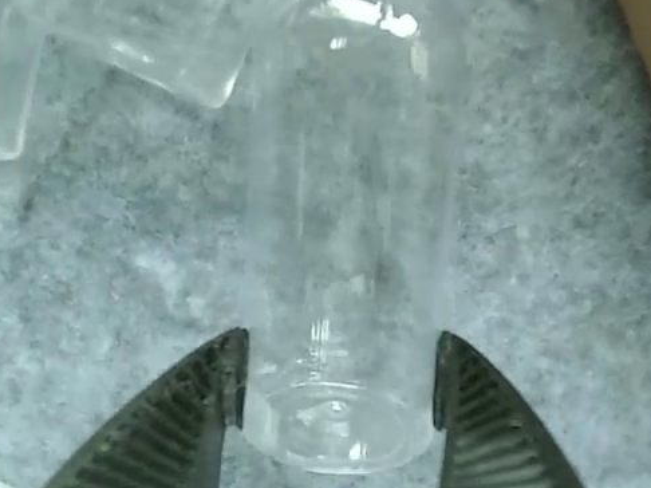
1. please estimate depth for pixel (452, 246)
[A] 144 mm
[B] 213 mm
[A] 144 mm
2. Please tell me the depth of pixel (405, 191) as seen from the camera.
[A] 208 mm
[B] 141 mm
[B] 141 mm
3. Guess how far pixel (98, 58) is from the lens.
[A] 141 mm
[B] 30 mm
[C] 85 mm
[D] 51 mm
[A] 141 mm
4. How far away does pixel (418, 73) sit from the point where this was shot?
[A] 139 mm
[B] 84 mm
[A] 139 mm
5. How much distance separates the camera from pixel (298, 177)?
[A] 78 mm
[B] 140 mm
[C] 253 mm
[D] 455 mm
[B] 140 mm
